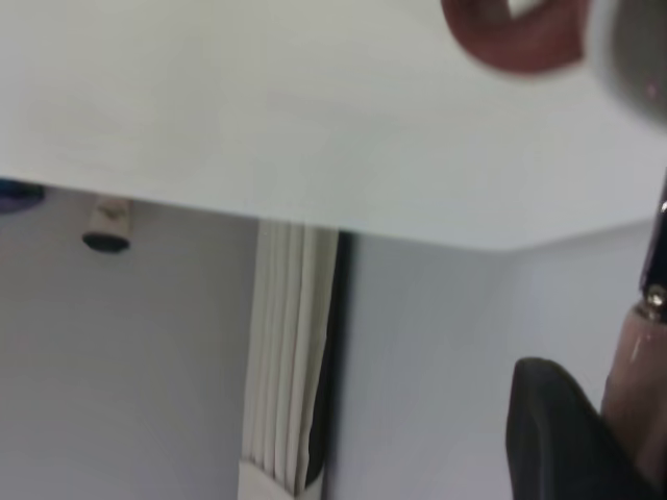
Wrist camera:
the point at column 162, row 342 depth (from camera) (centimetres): 128
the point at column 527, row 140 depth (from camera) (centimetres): 36
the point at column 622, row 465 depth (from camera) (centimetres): 9
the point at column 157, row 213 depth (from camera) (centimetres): 130
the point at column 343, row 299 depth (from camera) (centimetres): 110
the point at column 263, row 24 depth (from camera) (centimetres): 26
